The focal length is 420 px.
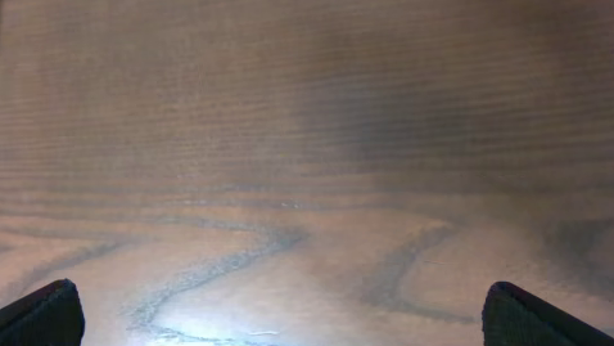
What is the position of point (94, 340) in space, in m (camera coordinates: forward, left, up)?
(0.241, 0.127, -0.099)

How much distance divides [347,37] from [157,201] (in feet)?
0.503

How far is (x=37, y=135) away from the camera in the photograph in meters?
0.265

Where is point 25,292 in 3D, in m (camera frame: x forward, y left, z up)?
(0.249, 0.177, -0.075)

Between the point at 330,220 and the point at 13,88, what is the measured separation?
23.6 centimetres

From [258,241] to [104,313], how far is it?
0.339 feet

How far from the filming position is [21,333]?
0.073m

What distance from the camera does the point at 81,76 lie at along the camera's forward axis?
26.9 centimetres

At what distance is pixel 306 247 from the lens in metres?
0.238

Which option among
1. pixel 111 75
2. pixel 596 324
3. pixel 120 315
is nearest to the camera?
pixel 596 324

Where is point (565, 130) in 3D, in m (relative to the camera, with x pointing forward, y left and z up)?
(0.234, -0.140, 0.023)

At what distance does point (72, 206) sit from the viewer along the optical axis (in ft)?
0.836

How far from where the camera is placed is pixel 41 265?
0.823 feet

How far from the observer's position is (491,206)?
23.2 cm

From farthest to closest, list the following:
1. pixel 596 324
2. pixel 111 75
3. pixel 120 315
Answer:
pixel 111 75
pixel 120 315
pixel 596 324

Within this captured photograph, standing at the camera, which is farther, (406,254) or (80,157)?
(80,157)

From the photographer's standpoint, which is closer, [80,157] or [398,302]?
[398,302]

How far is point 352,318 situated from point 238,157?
111 mm

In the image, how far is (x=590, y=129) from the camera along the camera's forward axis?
9.18 inches

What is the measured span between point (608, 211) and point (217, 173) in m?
0.212

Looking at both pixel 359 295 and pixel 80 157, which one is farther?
pixel 80 157

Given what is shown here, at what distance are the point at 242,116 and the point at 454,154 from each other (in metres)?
0.125

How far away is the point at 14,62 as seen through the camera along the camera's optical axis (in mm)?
276
